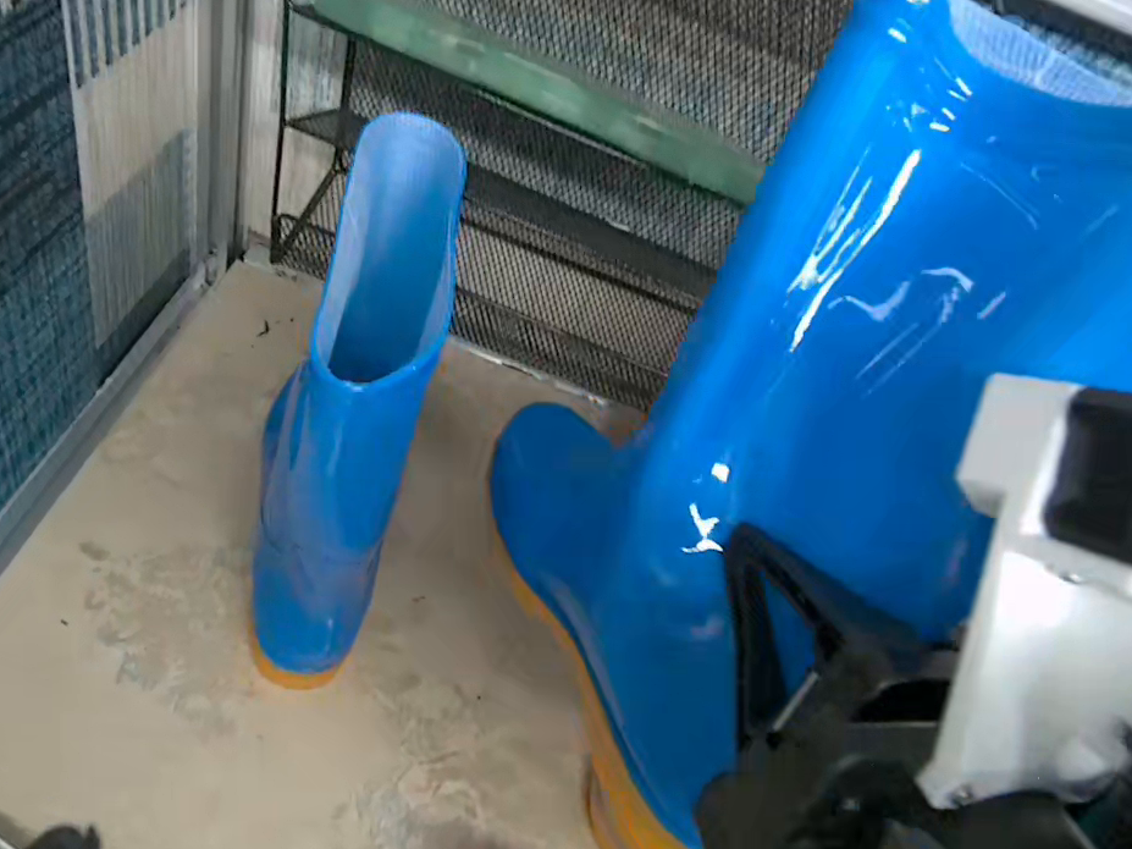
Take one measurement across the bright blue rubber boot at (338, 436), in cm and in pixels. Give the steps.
True span ≈ 28.5 cm
Endpoints: (269, 675), (431, 121)
Apparent span = √((431 − 269)² + (675 − 121)²) = 577 px
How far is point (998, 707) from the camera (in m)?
0.18
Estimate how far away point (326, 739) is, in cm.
45.6
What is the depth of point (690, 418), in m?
0.28
